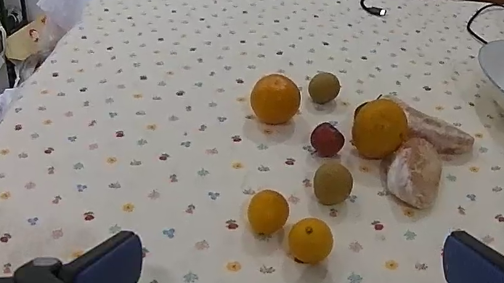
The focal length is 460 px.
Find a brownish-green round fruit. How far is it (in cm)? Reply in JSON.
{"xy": [332, 181], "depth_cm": 28.3}
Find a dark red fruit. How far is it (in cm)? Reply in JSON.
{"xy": [325, 139], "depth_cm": 32.4}
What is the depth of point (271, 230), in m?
0.256
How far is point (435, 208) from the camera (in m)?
0.296
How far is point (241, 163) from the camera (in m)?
0.317
